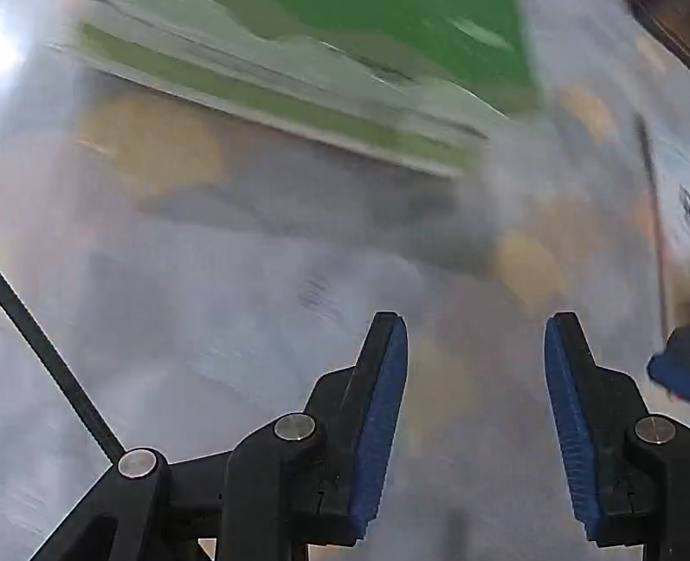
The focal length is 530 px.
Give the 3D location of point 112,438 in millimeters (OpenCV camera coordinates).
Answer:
(-77, 53, 157)

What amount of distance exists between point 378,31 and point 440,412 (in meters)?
0.151

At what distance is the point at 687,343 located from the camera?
7.01 inches

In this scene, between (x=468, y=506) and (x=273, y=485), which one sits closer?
(x=273, y=485)

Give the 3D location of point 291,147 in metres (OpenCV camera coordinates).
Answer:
(-0.022, -0.052, 0.207)

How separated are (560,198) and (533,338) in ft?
0.286

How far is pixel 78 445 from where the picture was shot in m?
0.151

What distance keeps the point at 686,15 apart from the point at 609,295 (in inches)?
13.66

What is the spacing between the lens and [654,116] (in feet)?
1.233

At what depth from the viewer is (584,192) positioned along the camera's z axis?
297mm

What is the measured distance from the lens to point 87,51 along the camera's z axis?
0.159 metres

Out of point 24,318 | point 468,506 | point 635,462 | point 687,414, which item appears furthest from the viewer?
point 687,414

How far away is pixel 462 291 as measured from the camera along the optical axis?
23.6 cm

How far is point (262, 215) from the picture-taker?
19.7cm

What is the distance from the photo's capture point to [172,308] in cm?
17.5

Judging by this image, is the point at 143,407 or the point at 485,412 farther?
the point at 485,412

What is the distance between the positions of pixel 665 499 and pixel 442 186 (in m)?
0.198

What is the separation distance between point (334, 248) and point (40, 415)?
0.128 metres

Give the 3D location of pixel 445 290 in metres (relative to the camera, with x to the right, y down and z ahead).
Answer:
(0.044, 0.005, 0.231)

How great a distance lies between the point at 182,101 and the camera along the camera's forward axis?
0.187 metres

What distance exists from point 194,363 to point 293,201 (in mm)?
73

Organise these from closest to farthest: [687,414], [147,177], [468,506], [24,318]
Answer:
[24,318], [147,177], [468,506], [687,414]

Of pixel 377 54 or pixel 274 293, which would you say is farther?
pixel 274 293
